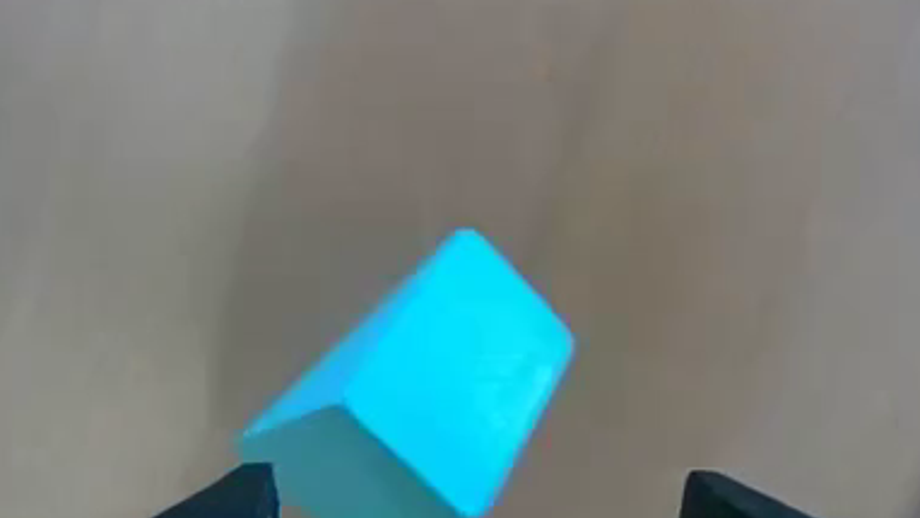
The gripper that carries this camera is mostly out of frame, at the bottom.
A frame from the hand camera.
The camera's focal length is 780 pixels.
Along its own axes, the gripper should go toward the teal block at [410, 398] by 0.009 m left and 0.013 m up.
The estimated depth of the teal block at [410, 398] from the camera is 0.113 m.
